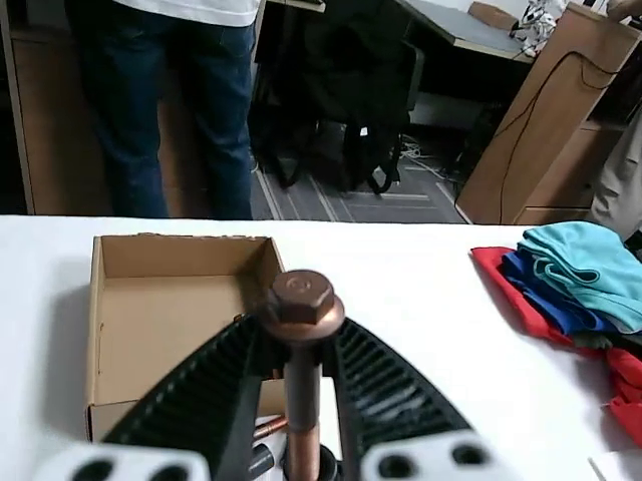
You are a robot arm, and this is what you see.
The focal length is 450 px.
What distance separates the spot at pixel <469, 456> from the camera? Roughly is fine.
Approximately 8 cm.
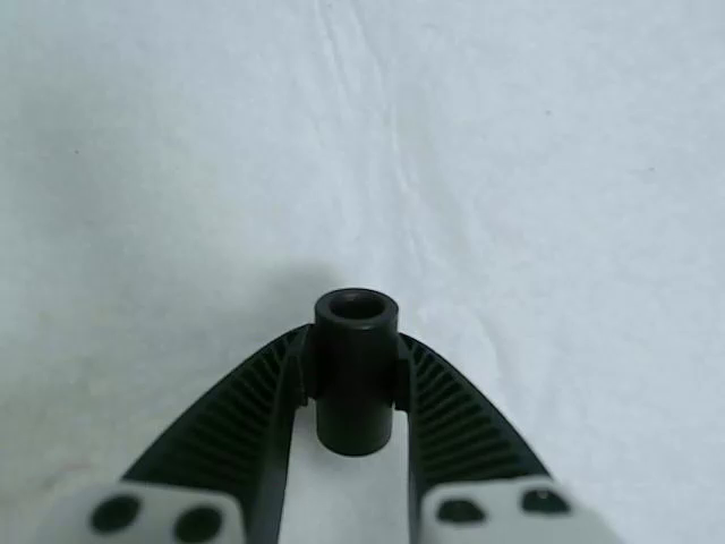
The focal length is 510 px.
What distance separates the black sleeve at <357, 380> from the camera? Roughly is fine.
Approximately 12 cm.
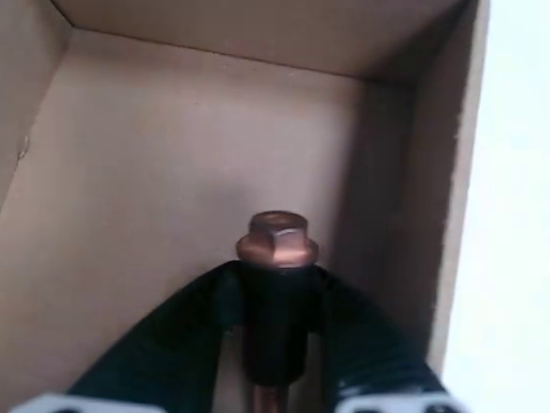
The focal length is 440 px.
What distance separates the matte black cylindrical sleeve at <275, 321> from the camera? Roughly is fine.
Approximately 12 cm.
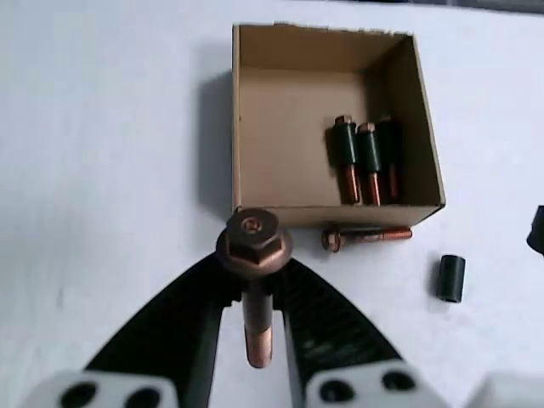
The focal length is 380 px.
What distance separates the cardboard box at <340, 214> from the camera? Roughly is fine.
Approximately 29 cm.
